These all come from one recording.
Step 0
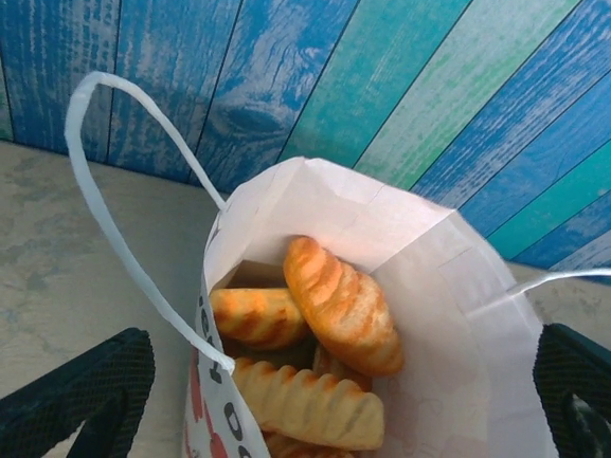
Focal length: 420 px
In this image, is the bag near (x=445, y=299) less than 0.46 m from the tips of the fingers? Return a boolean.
True
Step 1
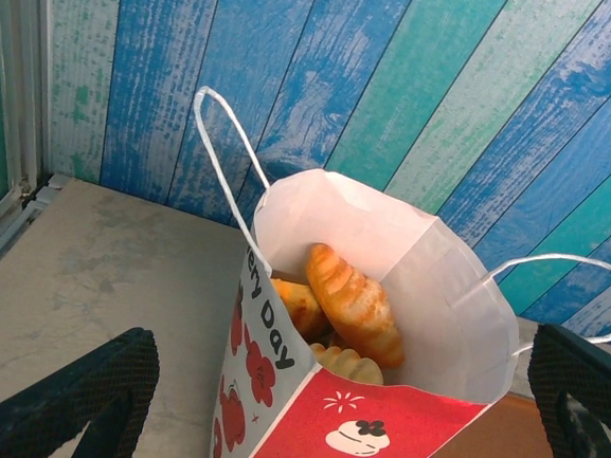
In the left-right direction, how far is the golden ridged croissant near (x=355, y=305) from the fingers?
0.011 m right.
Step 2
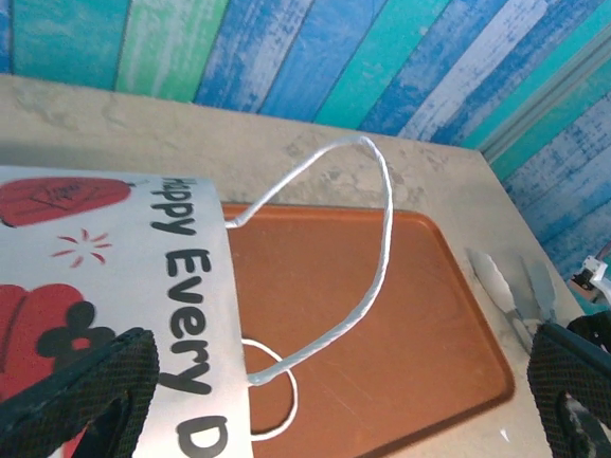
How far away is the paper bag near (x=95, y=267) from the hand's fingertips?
0.130 m.
